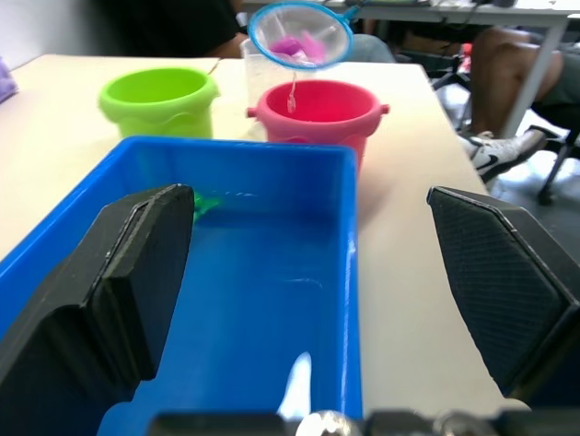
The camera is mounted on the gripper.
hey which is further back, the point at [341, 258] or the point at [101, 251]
It's the point at [341, 258].
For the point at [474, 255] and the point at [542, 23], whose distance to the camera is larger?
The point at [542, 23].
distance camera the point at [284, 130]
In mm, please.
Close to 303 mm.
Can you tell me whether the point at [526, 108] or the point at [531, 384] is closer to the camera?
The point at [531, 384], by the look of it.
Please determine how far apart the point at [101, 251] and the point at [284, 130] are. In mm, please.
256 mm or so.
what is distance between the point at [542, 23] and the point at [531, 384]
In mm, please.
About 1281 mm, straight-line.
